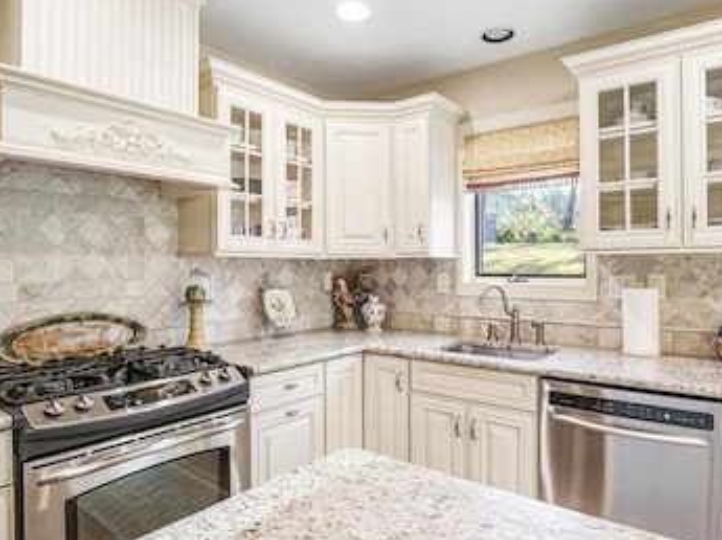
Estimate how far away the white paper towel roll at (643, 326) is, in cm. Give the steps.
Edge pixels: (640, 287), (641, 357)
Real size ≈ 33.2 cm
Size in the image = sqrt((641 - 640)^2 + (357 - 287)^2) = 70 px
Focal length ≈ 540 px
Distance = focal length * real size / size in the image = 540 * 33.2 / 70 = 256.1 cm
